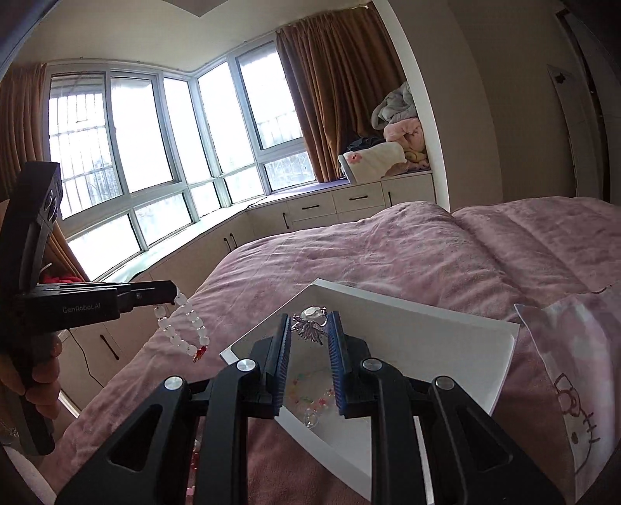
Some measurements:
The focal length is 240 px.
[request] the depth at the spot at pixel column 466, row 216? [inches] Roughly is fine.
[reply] 25 inches.
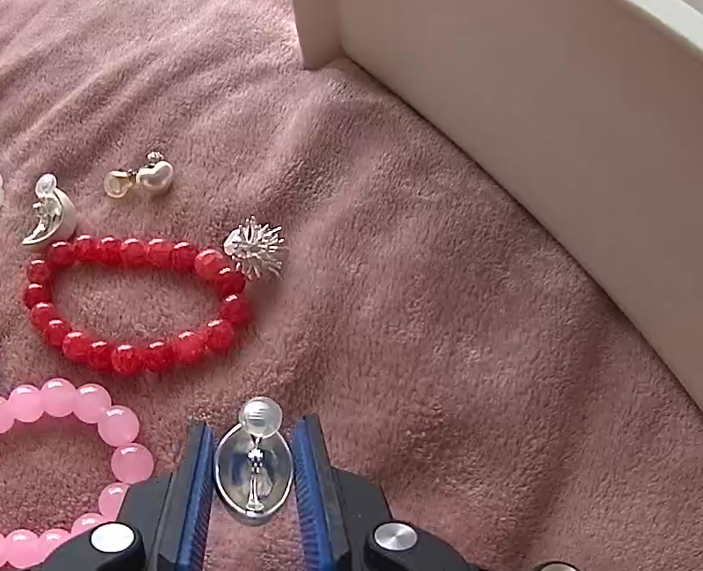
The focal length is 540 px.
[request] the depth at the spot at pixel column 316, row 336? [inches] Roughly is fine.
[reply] 6 inches.
